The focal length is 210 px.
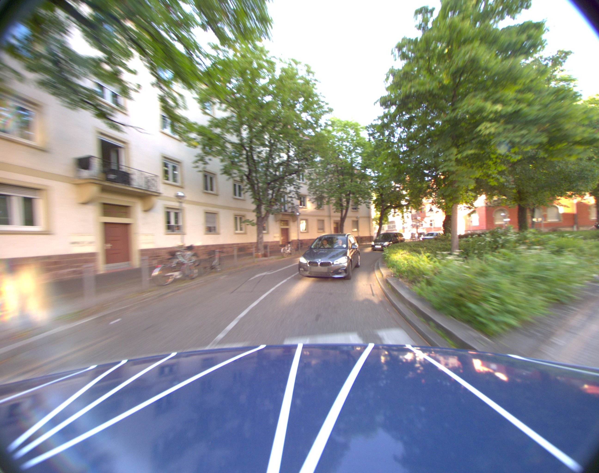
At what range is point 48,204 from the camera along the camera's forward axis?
304 inches

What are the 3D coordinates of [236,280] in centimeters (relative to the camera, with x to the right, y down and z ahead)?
(-256, 170, 846)

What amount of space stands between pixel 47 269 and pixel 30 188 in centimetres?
288

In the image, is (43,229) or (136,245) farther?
(136,245)

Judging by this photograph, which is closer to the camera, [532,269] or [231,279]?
[532,269]

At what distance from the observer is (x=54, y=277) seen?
25.6 feet

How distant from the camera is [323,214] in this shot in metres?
27.9

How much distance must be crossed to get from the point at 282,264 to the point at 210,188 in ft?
32.6

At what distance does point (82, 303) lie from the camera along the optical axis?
18.2ft

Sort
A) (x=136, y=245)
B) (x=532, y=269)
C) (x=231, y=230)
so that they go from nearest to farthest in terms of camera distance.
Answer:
1. (x=532, y=269)
2. (x=136, y=245)
3. (x=231, y=230)

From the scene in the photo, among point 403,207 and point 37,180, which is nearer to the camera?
point 37,180

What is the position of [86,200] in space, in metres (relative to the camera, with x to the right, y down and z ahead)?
(-8.60, -1.53, 8.44)

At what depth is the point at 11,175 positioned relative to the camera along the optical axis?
6878 mm

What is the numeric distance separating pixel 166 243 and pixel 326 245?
963 cm

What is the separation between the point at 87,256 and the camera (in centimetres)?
877

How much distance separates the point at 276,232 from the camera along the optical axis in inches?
876

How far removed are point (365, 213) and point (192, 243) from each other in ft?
83.7

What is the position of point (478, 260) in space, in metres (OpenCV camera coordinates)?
(6.31, 0.77, 7.47)

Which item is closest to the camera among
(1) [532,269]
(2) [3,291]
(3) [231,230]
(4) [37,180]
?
(1) [532,269]

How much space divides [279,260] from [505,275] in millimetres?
11520

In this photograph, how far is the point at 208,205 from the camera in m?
15.5

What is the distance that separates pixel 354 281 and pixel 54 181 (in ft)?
38.7

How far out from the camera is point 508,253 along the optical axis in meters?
6.83
